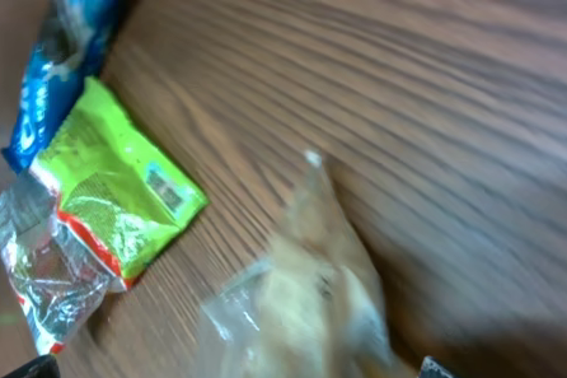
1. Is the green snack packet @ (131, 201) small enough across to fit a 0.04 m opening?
Nope.
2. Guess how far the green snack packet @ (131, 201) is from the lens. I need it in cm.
About 25.7 cm.
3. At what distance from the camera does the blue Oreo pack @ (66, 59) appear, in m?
About 0.291 m.
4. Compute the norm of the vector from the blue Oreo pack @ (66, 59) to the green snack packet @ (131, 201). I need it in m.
About 0.122 m.
